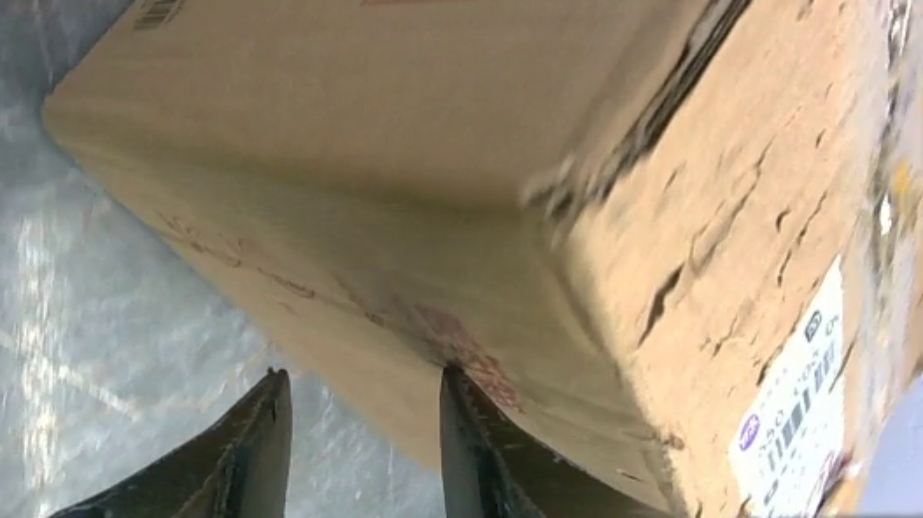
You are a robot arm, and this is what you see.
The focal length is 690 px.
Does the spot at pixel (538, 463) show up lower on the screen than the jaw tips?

Yes

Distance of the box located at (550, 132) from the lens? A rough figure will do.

About 9 cm

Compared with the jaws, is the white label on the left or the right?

Right

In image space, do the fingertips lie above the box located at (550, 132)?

No

